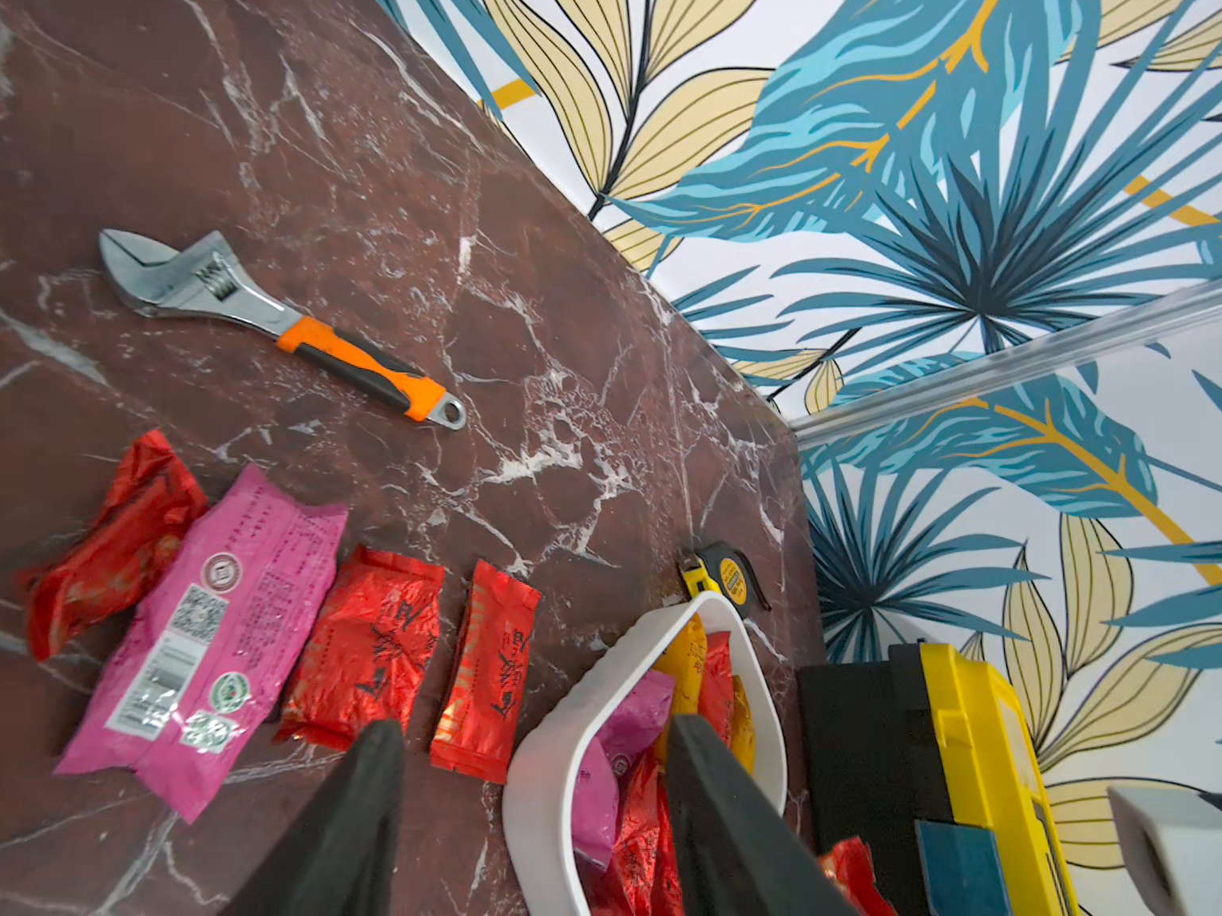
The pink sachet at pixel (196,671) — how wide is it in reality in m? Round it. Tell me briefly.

Maybe 0.06 m.

